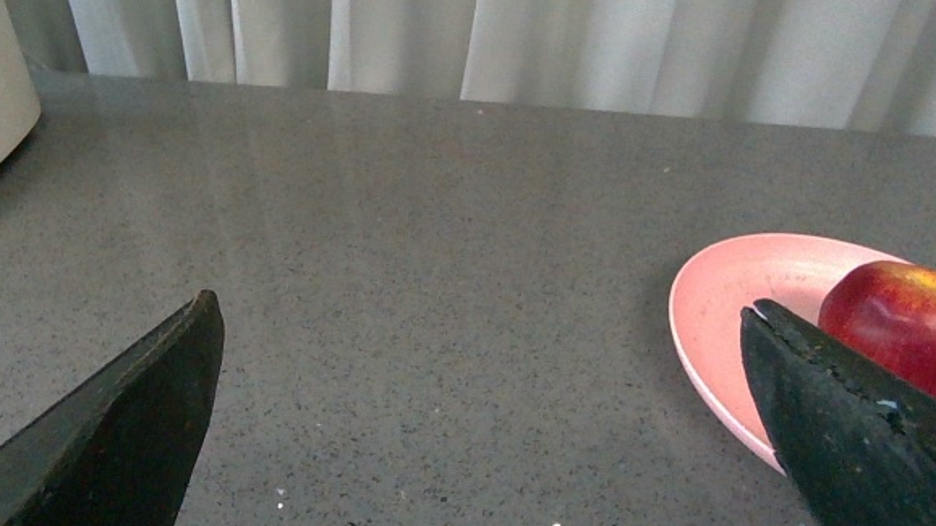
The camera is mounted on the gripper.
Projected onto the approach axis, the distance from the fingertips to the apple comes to 7.7 inches.
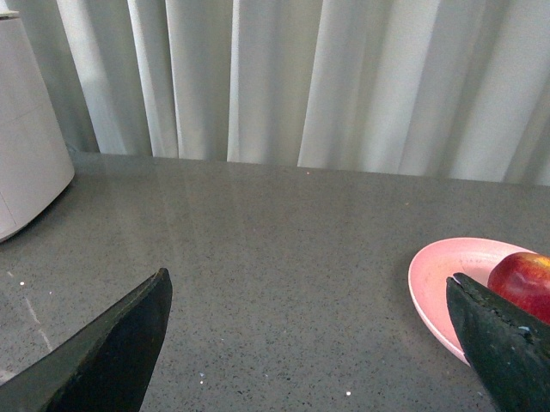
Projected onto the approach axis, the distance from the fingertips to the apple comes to 7.7 inches.
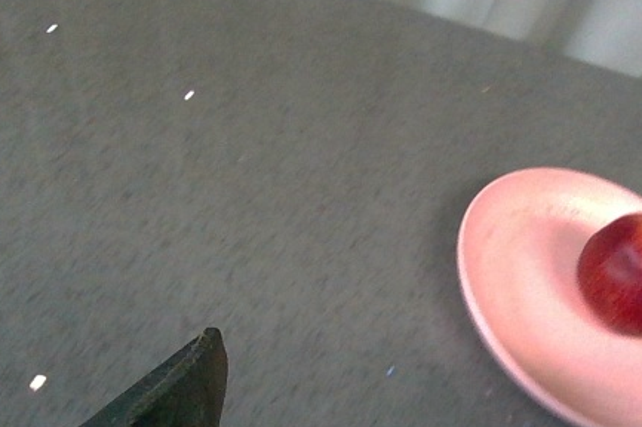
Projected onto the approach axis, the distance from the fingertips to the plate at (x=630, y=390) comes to 7.8 inches.
